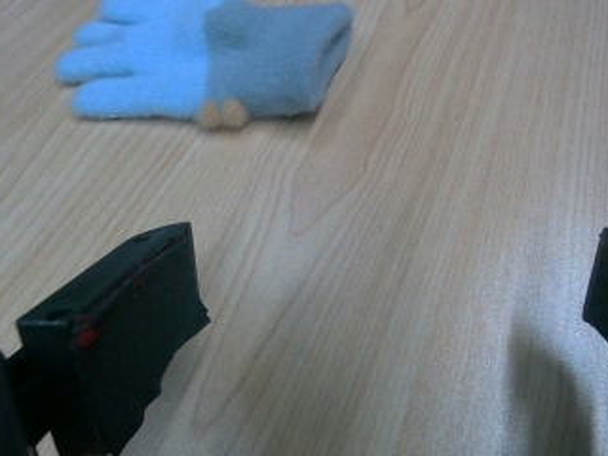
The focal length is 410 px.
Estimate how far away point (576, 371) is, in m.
0.10
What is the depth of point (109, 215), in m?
0.14
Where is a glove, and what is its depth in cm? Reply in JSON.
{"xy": [217, 61], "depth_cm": 16.2}
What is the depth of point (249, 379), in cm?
10.8
